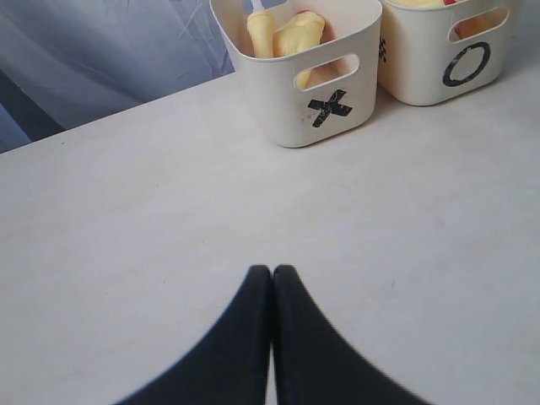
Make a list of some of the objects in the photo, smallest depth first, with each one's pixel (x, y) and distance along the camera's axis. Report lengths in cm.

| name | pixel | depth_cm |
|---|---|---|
| white plastic bin | [341, 97] | 49.8 |
| white plastic bin | [423, 62] | 50.5 |
| yellow plush toy | [303, 32] | 58.0 |

